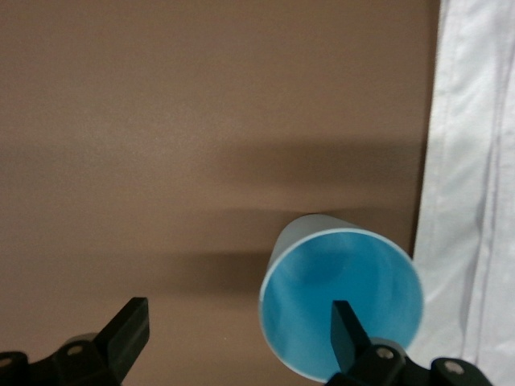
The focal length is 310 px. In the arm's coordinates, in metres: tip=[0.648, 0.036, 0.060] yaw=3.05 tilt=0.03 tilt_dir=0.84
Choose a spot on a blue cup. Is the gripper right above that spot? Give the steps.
Blue cup: at (326, 260)
Spot straight below the gripper: (247, 272)
Error right in the image ~ 0.056 m
Error up in the image ~ 0.009 m
Image right, in the arm's axes = (cos(yaw), sin(yaw)) = (cos(3.05), sin(3.05)) = (-0.996, 0.091)
Image up, in the arm's axes = (-sin(yaw), cos(yaw)) = (-0.091, -0.996)
Move = error right * image right + error up * image up = 0.056 * (-0.996, 0.091) + 0.009 * (-0.091, -0.996) = (-0.057, -0.004) m
New position = tip + move = (0.648, 0.036) + (-0.057, -0.004) = (0.591, 0.032) m
Length of the move = sqrt((-0.057)**2 + (-0.004)**2) = 0.057 m
Lined up (within 0.02 m)? 0.057 >= 0.02, so no
